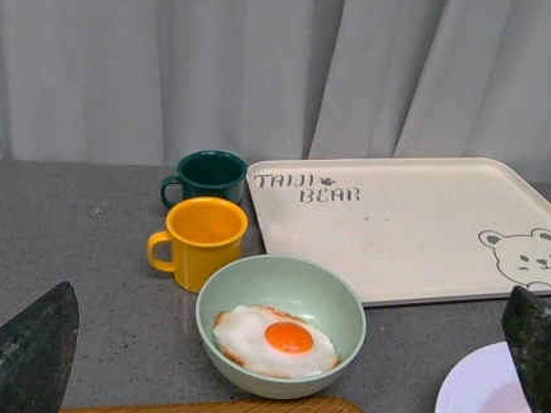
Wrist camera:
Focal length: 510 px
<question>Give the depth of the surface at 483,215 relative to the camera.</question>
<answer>Roughly 65.2 centimetres</answer>
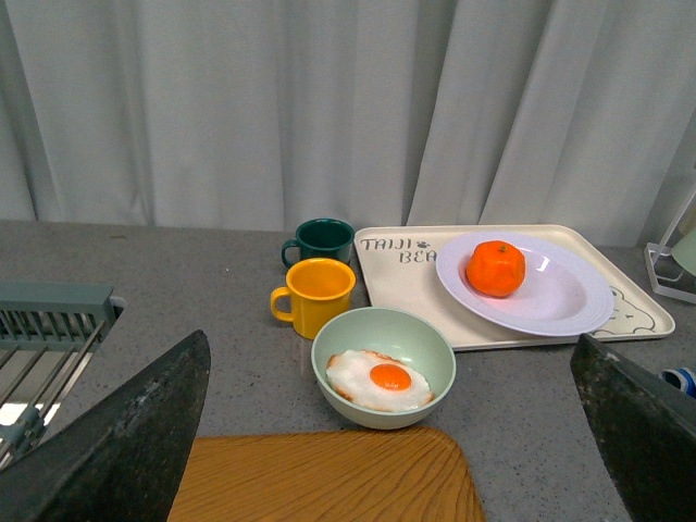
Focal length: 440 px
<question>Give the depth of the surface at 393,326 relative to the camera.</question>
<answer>Roughly 46.0 centimetres</answer>
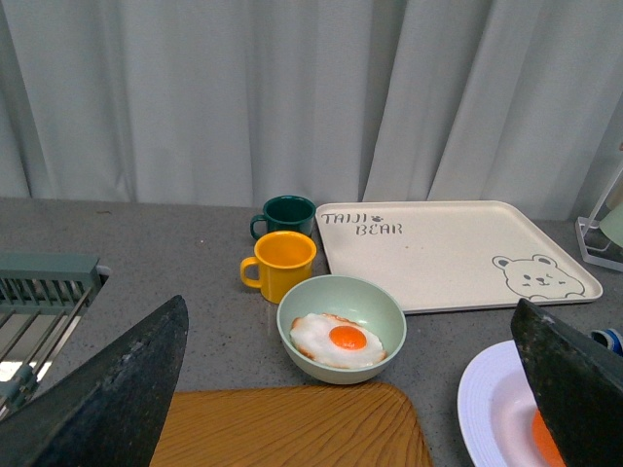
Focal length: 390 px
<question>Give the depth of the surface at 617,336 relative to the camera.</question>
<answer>Roughly 44.8 centimetres</answer>
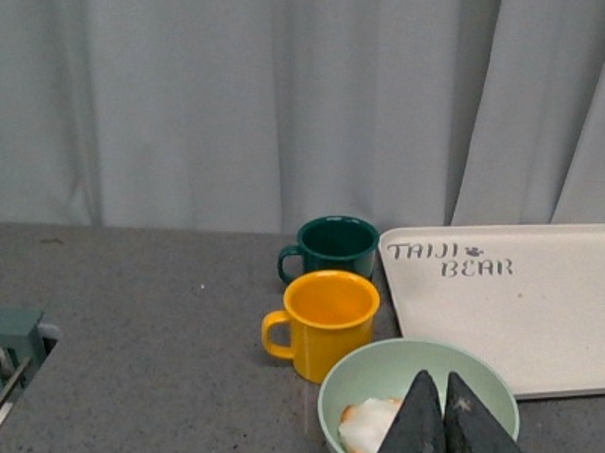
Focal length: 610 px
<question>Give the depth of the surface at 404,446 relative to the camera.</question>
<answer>Roughly 7.5 centimetres</answer>
